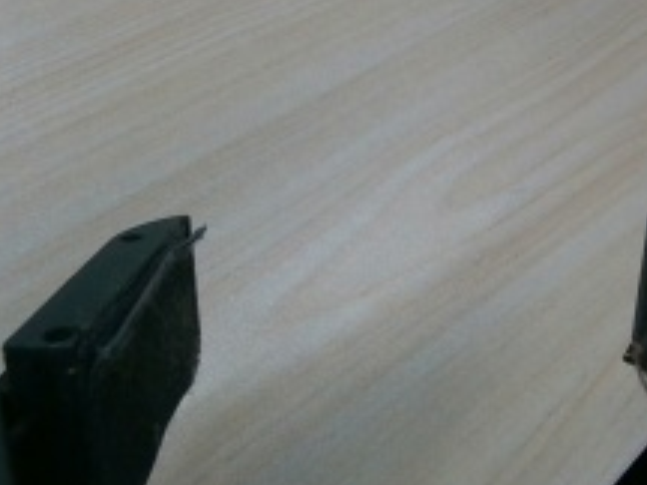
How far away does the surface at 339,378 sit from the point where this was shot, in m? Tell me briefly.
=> 0.128m.
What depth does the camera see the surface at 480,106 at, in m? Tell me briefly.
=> I'd estimate 0.168m.
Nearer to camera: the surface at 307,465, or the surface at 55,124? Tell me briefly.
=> The surface at 307,465, I think.
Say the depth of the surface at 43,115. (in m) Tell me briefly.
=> Maybe 0.150m.
